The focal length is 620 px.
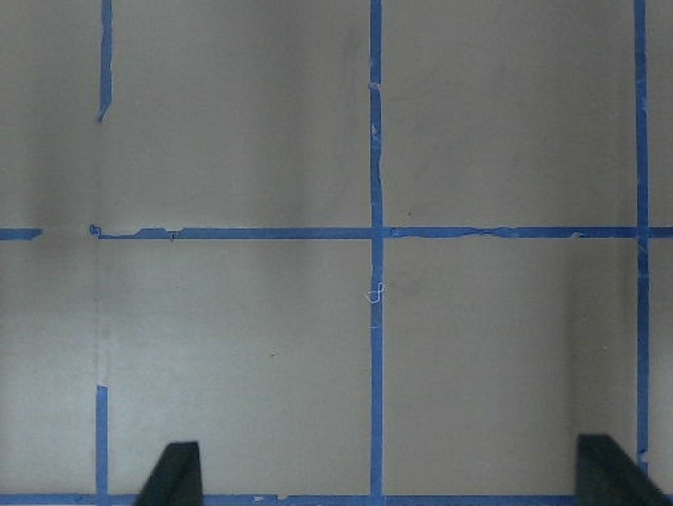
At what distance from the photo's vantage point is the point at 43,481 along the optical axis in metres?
0.560

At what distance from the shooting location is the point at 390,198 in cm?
55.1

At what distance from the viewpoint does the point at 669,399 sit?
0.554 metres

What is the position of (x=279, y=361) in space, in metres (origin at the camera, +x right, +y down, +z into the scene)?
(-0.051, 0.097, 0.556)

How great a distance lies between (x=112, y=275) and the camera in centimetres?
55.5

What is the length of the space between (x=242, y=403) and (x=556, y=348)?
285 millimetres

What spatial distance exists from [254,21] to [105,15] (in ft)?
0.440

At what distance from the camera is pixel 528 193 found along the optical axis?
21.66 inches

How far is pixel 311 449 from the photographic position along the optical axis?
558mm

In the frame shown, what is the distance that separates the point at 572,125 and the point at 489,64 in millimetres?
93

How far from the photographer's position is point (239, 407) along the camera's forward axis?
21.95 inches

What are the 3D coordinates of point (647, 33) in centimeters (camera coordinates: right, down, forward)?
(27.9, -19.7, 54.5)

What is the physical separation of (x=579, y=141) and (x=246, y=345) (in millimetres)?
350

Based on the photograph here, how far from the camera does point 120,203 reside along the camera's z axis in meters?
0.553

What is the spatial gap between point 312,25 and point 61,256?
0.306 m

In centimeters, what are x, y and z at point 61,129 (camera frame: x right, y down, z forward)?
(-24.7, -11.1, 55.1)

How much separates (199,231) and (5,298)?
18.4cm

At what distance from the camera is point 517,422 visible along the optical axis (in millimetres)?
556
